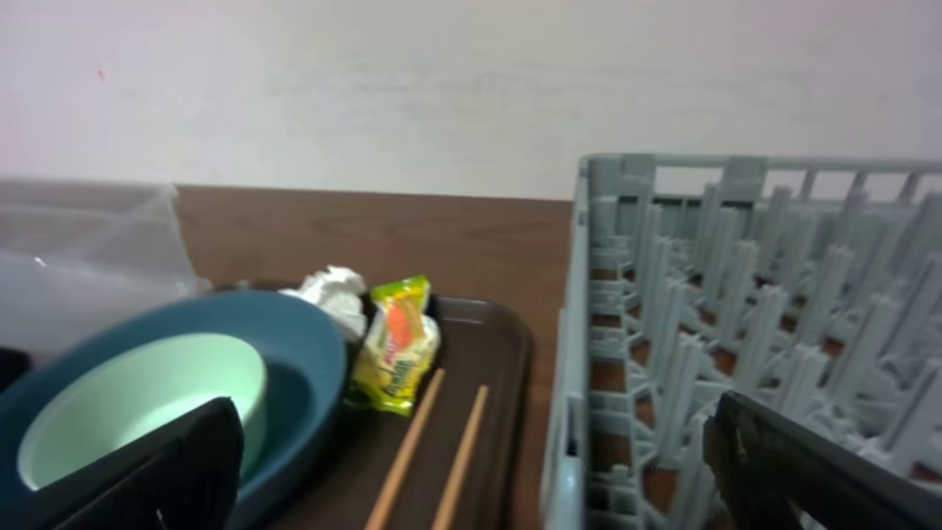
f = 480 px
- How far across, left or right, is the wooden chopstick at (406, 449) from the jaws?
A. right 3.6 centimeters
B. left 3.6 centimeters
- B
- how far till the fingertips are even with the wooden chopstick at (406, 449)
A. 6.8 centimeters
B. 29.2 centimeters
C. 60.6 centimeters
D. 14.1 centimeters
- D
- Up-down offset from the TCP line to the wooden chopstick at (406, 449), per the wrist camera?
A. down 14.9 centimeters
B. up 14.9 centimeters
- A
